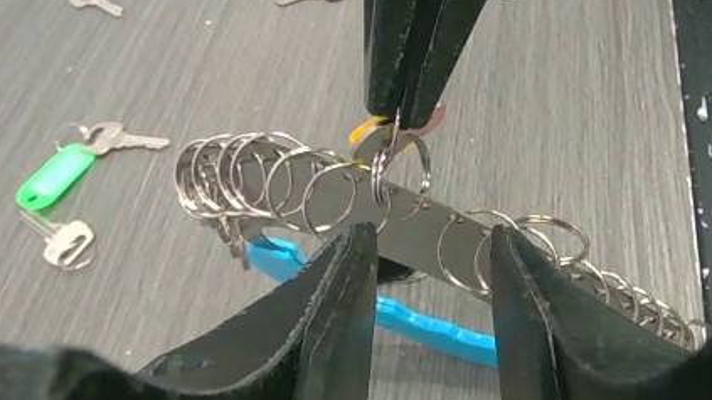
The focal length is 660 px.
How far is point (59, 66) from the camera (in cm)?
42.0
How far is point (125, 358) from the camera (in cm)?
29.4
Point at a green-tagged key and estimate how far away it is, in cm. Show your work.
Pixel: (66, 167)
Opposite edges: (23, 208), (83, 149)
Size in the image = sqrt((83 - 23)^2 + (208 - 149)^2) = 84 px
Physical size: about 4.3 cm
Depth = focal length * physical size / size in the image = 660 * 4.3 / 84 = 33.8 cm
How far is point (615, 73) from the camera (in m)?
0.36
